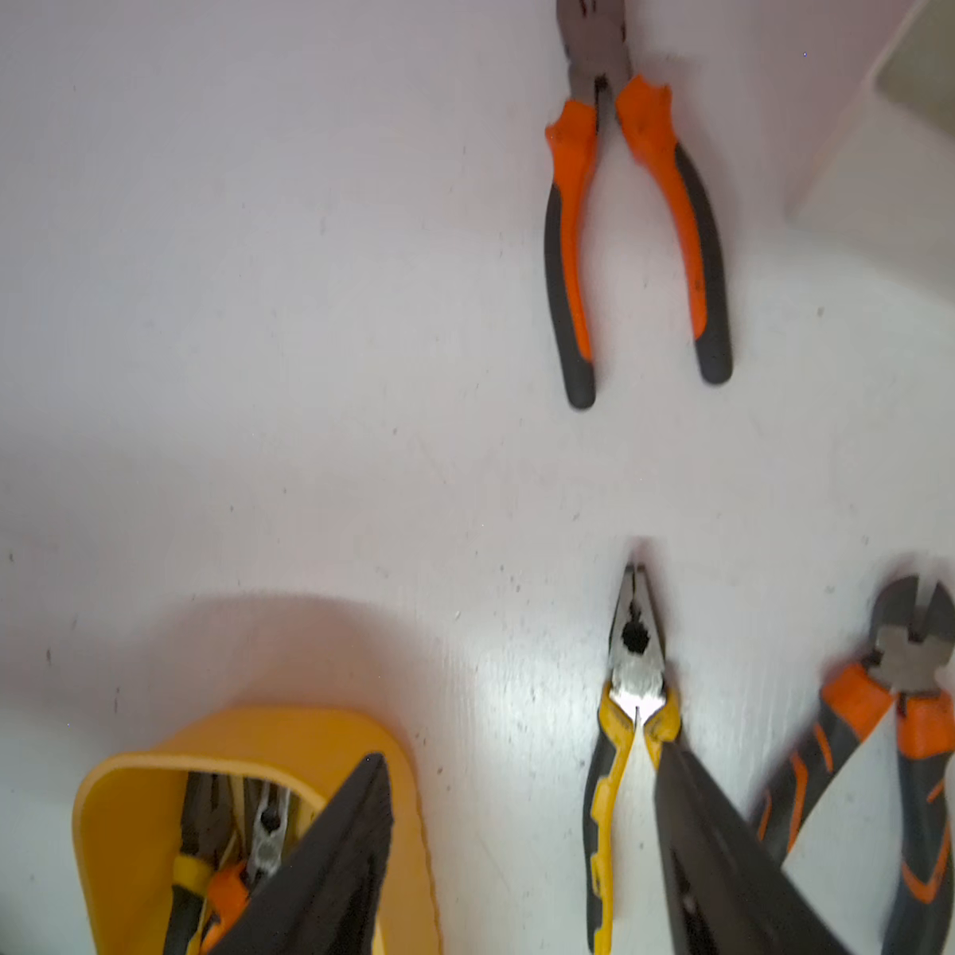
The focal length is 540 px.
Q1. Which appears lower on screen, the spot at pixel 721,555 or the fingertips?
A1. The fingertips.

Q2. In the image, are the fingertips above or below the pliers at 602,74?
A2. Below.

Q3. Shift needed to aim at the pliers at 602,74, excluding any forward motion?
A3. Right: 2.2 centimeters, then up: 12.4 centimeters.

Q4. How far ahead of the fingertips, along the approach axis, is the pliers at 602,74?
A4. 17.8 centimeters.

